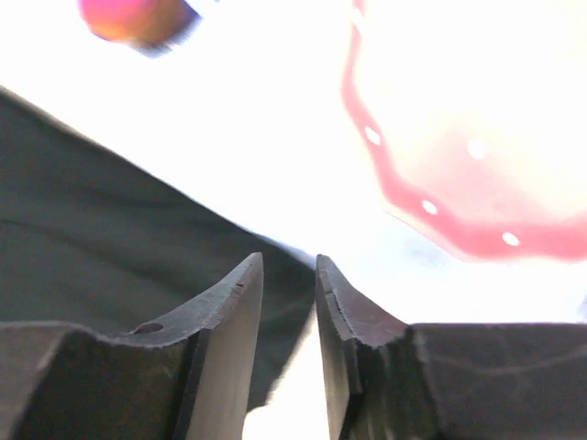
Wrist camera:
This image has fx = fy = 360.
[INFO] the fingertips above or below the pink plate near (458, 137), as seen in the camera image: below
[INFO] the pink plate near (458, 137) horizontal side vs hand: right
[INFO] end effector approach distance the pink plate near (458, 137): 0.05 m
